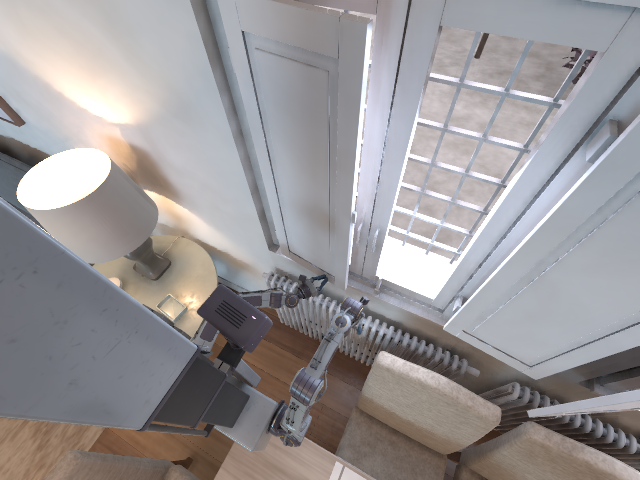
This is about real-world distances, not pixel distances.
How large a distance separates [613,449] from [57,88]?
9.395 ft

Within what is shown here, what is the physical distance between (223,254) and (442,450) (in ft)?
5.324

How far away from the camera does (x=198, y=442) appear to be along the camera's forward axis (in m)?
1.954

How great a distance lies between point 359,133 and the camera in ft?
2.273

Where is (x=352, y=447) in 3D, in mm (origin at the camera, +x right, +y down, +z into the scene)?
(161, 1029, 1515)

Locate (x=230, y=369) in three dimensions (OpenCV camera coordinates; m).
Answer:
(-0.257, 0.372, 0.877)

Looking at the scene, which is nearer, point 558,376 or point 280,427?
point 280,427

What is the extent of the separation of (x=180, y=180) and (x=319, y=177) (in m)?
0.898

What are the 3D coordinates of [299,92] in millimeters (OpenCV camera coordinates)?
(-47, -338, 701)

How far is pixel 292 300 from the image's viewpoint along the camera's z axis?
128.0cm

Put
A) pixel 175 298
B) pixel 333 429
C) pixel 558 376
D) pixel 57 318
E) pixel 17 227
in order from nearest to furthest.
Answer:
pixel 17 227 < pixel 57 318 < pixel 558 376 < pixel 175 298 < pixel 333 429

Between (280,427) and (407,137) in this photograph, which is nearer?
(407,137)

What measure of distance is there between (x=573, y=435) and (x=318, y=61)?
1.860m

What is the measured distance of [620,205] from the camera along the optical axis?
561 mm

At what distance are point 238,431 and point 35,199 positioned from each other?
1.314 metres

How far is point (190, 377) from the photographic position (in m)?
0.608

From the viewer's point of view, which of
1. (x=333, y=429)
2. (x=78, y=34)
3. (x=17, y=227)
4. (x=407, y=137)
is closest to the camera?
(x=17, y=227)

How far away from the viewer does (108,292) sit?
0.347 m

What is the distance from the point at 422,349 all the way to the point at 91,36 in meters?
1.764

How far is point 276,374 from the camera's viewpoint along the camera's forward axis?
216.8cm

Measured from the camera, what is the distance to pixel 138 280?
184.6cm

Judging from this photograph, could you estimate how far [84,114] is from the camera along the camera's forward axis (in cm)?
140.9

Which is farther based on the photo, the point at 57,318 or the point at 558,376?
the point at 558,376
